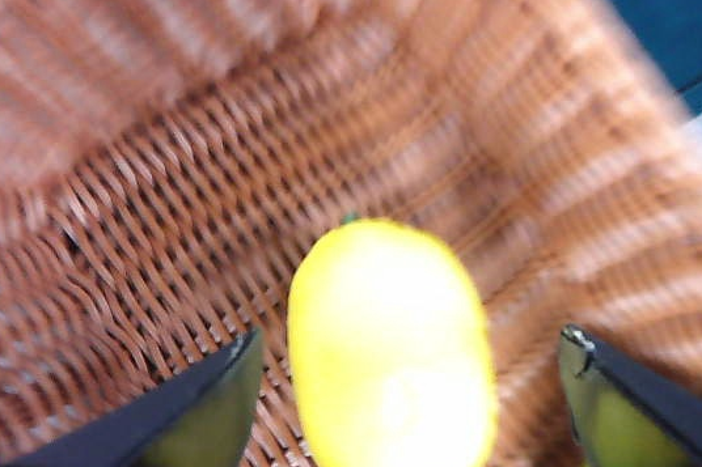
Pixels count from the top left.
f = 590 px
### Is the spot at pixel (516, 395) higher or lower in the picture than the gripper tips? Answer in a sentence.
The spot at pixel (516, 395) is lower in the picture.

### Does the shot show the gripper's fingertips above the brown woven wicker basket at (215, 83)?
No.

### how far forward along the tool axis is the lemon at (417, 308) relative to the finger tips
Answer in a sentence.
The remaining forward travel before the fingers are even with the lemon at (417, 308) is 19 mm.

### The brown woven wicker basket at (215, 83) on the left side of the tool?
Yes.

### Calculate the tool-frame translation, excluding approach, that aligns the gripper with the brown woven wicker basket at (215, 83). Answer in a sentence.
In the gripper's frame, pointing the fingers straight at the brown woven wicker basket at (215, 83) calls for a shift of 69 mm to the left and 46 mm up.

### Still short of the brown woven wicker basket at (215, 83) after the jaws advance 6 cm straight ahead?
Yes.

